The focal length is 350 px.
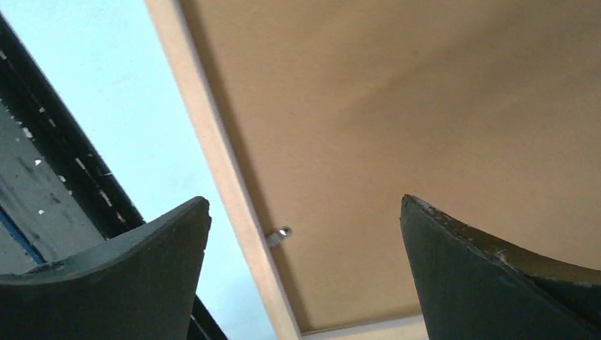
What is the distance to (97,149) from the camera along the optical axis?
0.232 metres

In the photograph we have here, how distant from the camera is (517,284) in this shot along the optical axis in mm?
66

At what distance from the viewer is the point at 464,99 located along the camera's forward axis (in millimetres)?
198

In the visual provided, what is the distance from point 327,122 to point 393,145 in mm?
42

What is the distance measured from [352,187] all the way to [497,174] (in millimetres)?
89

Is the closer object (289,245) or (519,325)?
(519,325)

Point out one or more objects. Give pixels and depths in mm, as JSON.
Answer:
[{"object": "board", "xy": [444, 89], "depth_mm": 197}]

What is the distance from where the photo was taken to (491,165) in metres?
0.209

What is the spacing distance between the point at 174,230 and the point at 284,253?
144mm

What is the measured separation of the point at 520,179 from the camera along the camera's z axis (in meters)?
0.211

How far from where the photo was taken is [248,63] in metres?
0.204

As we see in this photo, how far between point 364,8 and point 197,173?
145 millimetres

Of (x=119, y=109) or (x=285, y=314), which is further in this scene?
(x=285, y=314)

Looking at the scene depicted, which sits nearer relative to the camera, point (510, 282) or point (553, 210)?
point (510, 282)

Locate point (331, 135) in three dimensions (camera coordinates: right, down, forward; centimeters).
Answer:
(1.9, -2.1, 21.3)

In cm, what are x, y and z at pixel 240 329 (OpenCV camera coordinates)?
(-4.7, 12.5, 27.4)

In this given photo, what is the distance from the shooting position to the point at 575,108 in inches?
7.59

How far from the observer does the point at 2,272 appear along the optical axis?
0.881ft
